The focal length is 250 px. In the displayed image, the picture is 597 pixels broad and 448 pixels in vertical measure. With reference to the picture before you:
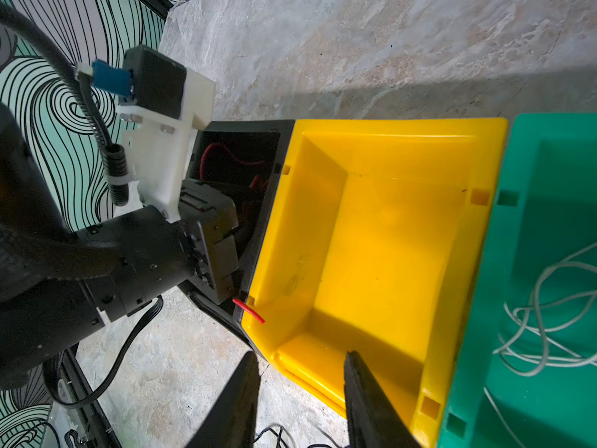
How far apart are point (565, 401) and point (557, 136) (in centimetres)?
13.5

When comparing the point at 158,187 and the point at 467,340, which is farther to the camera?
the point at 158,187

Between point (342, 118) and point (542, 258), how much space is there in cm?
18.3

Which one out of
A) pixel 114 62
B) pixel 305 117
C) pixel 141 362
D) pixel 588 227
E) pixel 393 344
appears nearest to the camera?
pixel 588 227

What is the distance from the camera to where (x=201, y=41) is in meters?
0.432

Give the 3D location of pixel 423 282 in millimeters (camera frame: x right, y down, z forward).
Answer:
(91, 40, 184)

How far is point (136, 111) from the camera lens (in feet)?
0.463

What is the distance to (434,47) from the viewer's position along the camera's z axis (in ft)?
0.682

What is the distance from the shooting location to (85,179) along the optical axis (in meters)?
0.528

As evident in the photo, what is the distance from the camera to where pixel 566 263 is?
0.141 meters

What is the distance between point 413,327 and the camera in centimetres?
18.3

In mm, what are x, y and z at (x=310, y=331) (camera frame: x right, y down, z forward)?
(11, 90, 227)

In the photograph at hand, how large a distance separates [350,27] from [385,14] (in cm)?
3.5

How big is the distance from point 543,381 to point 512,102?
0.165m

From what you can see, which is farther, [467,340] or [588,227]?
[588,227]

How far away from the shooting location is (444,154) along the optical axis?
5.36 inches

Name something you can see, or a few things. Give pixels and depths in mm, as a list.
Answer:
- green bin [570,174]: 117 mm

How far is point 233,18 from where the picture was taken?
1.267 feet
